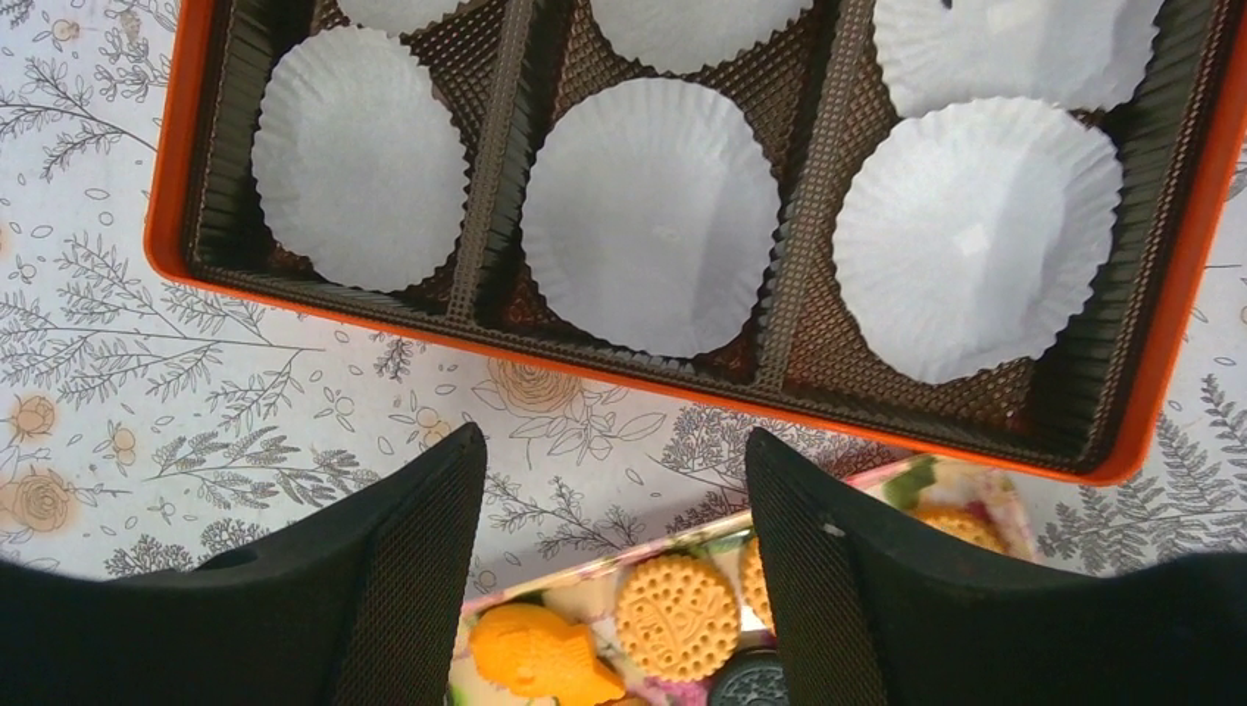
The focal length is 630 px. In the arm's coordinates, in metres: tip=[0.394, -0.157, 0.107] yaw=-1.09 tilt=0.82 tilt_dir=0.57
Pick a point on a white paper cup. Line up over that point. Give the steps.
White paper cup: at (652, 206)
Where the gripper would land: (646, 392)
Gap right in the image ≈ 0.003 m
Gap up in the image ≈ 0.068 m
Image right, in the arm's axes = (cos(yaw), sin(yaw)) = (cos(-1.09), sin(-1.09)) = (0.462, -0.887)
Image up, in the arm's axes = (-sin(yaw), cos(yaw)) = (0.887, 0.462)
Move = gap right · image right + gap up · image up = 0.003 · (0.462, -0.887) + 0.068 · (0.887, 0.462) = (0.062, 0.029) m
Target = tip + move = (0.394, -0.157) + (0.062, 0.029) = (0.456, -0.128) m
Length of the move = √(0.062² + 0.029²) = 0.068 m
Lined up before the move (within 0.02 m)? 0.068 ≥ 0.02, so no
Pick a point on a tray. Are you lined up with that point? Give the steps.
Tray: at (1050, 418)
Where the gripper would land: (646, 392)
Gap right in the image ≈ 0.140 m
Gap up in the image ≈ -0.004 m
Image right, in the arm's axes = (cos(yaw), sin(yaw)) = (cos(-1.09), sin(-1.09)) = (0.462, -0.887)
Image up, in the arm's axes = (-sin(yaw), cos(yaw)) = (0.887, 0.462)
Move = gap right · image right + gap up · image up = 0.140 · (0.462, -0.887) + (-0.004) · (0.887, 0.462) = (0.061, -0.126) m
Target = tip + move = (0.394, -0.157) + (0.061, -0.126) = (0.455, -0.283) m
Length of the move = √(0.061² + (-0.126)²) = 0.140 m
Lined up (within 0.02 m)? 0.140 ≥ 0.02, so no
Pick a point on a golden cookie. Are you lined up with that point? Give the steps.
Golden cookie: at (677, 609)
Where the gripper would land: (646, 392)
Gap right in the image ≈ 0.013 m
Gap up in the image ≈ -0.080 m
Image right, in the arm's axes = (cos(yaw), sin(yaw)) = (cos(-1.09), sin(-1.09)) = (0.462, -0.887)
Image up, in the arm's axes = (-sin(yaw), cos(yaw)) = (0.887, 0.462)
Move = gap right · image right + gap up · image up = 0.013 · (0.462, -0.887) + (-0.080) · (0.887, 0.462) = (-0.065, -0.048) m
Target = tip + move = (0.394, -0.157) + (-0.065, -0.048) = (0.329, -0.205) m
Length of the move = √((-0.065)² + (-0.048)²) = 0.081 m
Lined up (within 0.02 m)? 0.081 ≥ 0.02, so no
